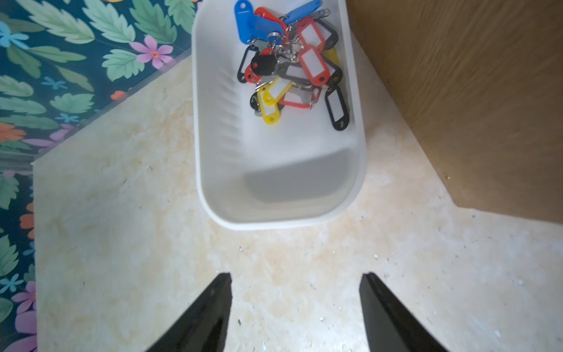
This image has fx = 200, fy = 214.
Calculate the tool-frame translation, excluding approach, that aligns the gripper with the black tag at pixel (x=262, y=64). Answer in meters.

Left by 0.033 m, then up by 0.091 m.

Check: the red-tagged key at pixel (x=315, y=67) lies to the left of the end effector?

Nope.

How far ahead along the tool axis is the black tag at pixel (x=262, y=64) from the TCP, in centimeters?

20.9 cm.

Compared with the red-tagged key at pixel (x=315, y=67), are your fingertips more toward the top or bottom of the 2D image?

Bottom.

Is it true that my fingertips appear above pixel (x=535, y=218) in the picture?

Nope.

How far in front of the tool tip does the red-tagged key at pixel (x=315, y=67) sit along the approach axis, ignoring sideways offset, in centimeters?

17.3 cm.

